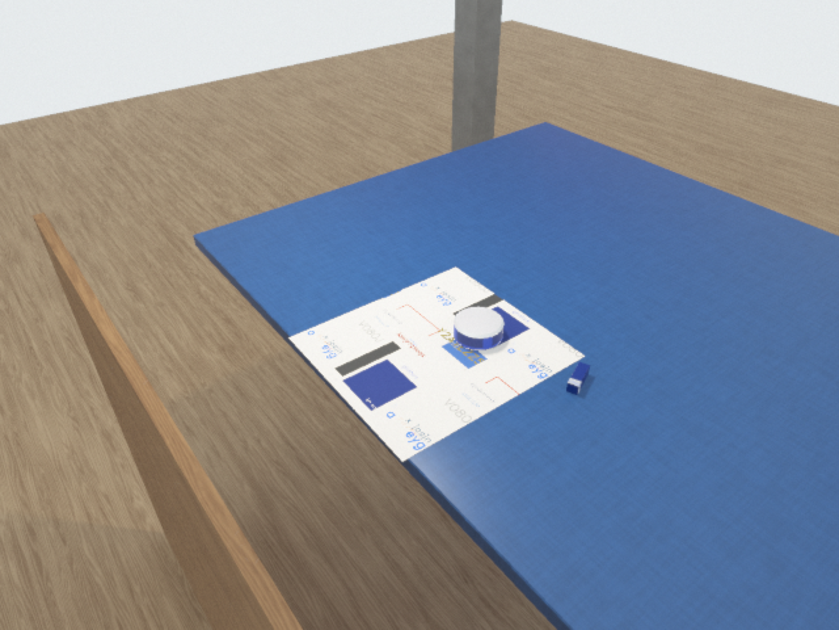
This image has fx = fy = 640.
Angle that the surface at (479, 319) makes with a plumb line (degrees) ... 90
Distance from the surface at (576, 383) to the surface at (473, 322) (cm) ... 20
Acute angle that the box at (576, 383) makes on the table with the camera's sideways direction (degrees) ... 60
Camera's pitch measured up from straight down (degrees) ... 53
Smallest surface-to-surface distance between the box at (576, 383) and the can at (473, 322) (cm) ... 14
